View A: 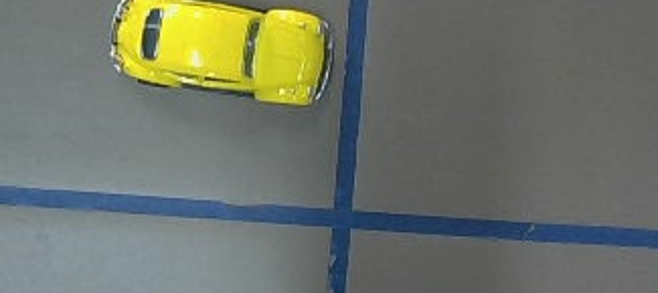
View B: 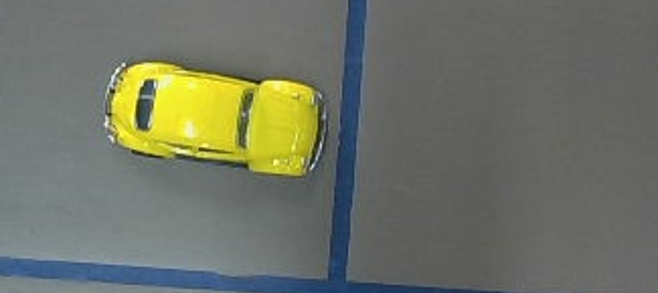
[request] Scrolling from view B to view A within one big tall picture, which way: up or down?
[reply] down
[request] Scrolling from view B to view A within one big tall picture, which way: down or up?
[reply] down
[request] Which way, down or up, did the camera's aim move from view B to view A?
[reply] down
